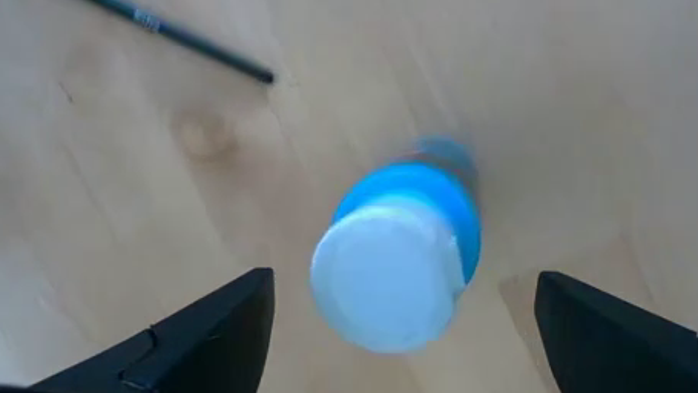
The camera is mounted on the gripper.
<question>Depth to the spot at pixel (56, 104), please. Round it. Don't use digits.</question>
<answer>twenty-one centimetres</answer>
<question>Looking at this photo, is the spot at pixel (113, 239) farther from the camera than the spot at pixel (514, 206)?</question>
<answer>yes</answer>
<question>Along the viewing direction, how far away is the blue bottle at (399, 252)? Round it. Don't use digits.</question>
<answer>nine centimetres</answer>
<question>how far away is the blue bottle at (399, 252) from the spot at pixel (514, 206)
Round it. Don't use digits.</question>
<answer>ten centimetres</answer>
